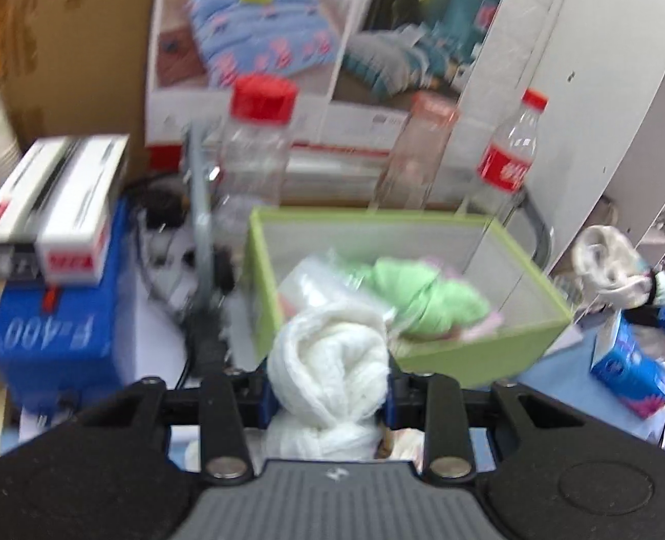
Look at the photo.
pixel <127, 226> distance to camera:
31.0 cm.
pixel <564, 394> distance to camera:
38.2 cm.
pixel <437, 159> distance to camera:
39.3 cm.
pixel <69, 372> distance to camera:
19.8 cm.
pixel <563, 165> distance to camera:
46.8 cm.
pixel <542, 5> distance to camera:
40.5 cm.
